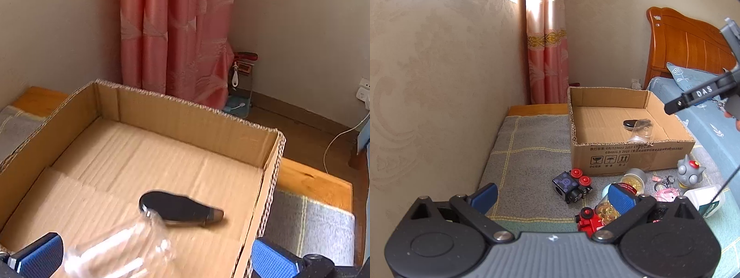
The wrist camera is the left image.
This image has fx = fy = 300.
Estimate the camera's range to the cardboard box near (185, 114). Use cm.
34.9 cm
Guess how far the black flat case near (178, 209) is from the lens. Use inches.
11.6 in
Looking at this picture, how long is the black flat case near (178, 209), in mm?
87 mm
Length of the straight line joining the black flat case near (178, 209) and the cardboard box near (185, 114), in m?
0.120 m
